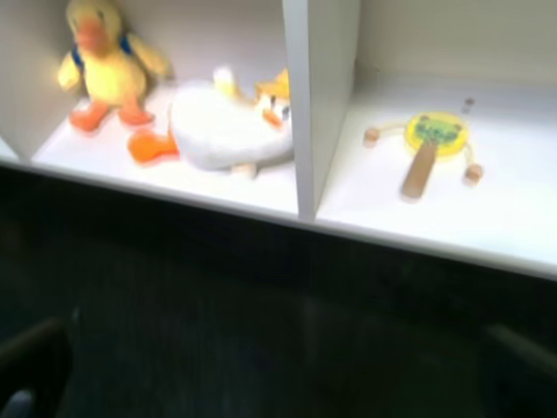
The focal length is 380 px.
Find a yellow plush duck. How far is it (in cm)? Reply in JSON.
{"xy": [108, 51], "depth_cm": 39.3}
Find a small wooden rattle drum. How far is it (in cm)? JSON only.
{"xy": [435, 131], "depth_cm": 33.7}
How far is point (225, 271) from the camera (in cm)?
39.5
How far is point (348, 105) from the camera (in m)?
0.386
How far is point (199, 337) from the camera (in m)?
0.357
